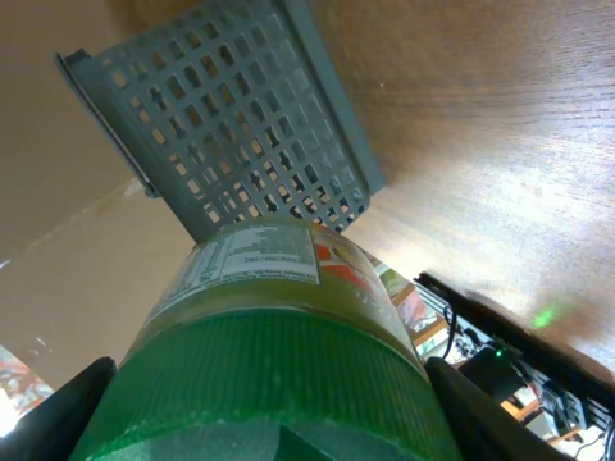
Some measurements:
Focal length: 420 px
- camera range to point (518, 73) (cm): 32
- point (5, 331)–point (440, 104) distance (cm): 84
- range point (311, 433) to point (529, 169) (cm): 37
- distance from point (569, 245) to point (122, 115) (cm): 44
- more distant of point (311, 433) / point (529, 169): point (529, 169)
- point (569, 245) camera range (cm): 38
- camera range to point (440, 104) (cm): 42
